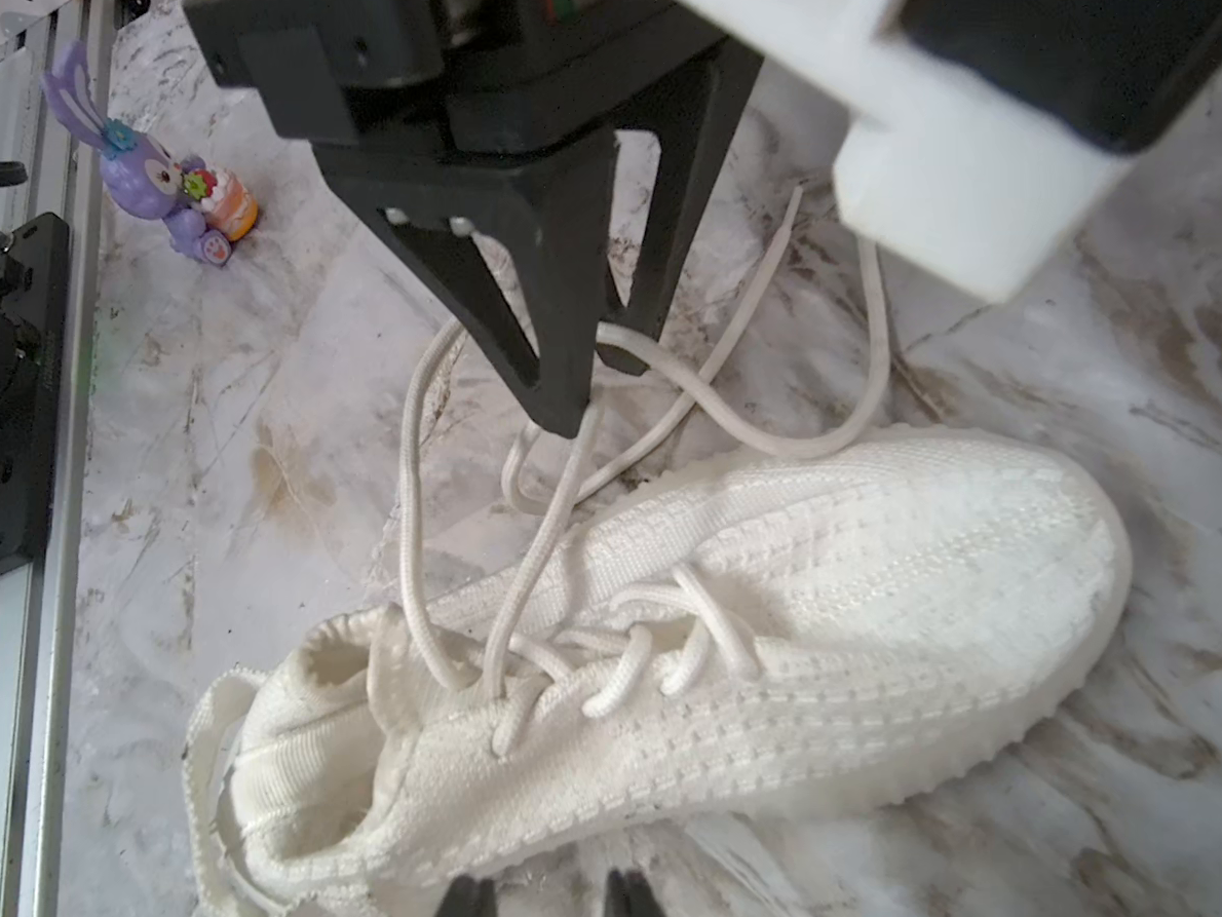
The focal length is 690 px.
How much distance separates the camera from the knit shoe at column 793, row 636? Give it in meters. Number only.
0.164
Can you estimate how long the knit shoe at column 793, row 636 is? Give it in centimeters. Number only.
22.3
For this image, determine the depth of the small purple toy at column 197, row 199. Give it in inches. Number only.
12.6
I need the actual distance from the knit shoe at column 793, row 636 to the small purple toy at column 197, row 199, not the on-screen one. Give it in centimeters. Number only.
31.6
